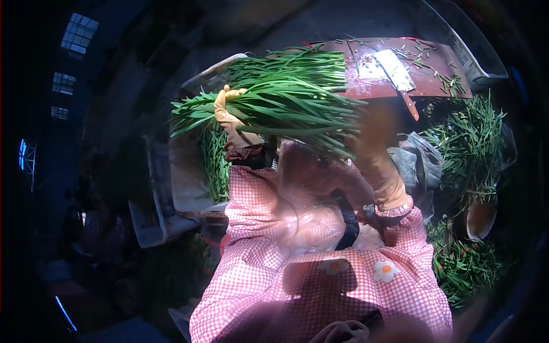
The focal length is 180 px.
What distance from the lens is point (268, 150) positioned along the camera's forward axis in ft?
1.26

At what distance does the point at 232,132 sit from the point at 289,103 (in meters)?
0.13

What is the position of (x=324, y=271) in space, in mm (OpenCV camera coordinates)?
(57, 147, 225)

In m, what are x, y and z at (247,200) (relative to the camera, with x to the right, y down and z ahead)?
(-0.075, 0.056, 0.334)

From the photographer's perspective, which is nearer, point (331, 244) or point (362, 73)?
point (331, 244)

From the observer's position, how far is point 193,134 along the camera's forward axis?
0.78 meters

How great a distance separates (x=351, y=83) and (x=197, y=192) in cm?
81.5

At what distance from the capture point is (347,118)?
0.914 feet

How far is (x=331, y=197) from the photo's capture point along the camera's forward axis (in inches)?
17.47

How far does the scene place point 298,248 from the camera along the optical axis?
1.178ft

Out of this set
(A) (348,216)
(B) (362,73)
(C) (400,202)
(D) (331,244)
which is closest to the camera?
(C) (400,202)

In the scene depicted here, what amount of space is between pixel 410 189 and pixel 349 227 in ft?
1.32

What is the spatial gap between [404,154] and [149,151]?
1.22 m

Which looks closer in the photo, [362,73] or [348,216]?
[348,216]

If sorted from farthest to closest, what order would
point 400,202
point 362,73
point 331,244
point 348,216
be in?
point 362,73 > point 348,216 > point 331,244 > point 400,202

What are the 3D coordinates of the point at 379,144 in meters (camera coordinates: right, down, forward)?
(0.149, -0.044, 0.251)

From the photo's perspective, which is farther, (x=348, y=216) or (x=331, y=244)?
(x=348, y=216)

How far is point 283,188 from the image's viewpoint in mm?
482

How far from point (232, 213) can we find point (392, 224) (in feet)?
1.08

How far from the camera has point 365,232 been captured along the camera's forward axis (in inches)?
13.16

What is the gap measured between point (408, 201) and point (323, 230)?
0.19 meters

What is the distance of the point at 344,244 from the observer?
0.33 metres

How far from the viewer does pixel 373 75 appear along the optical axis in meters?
0.48
